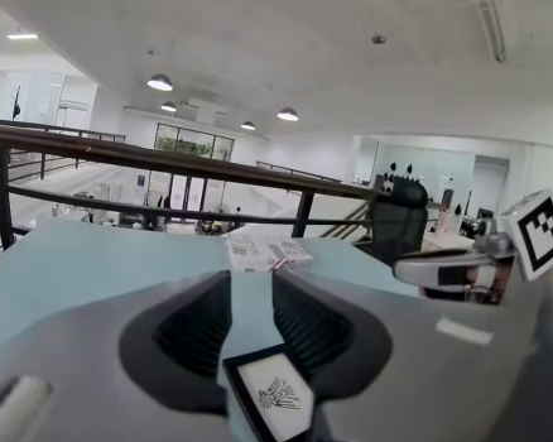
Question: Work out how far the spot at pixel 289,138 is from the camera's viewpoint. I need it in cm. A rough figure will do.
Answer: 574 cm.

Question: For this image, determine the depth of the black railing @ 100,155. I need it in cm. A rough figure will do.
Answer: 45 cm.

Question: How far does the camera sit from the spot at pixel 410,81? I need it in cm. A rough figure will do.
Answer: 264 cm.

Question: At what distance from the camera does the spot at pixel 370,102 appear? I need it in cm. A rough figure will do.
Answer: 341 cm.

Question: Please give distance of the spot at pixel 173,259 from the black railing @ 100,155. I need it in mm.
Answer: 440 mm.

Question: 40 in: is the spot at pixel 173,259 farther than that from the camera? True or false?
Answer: False.

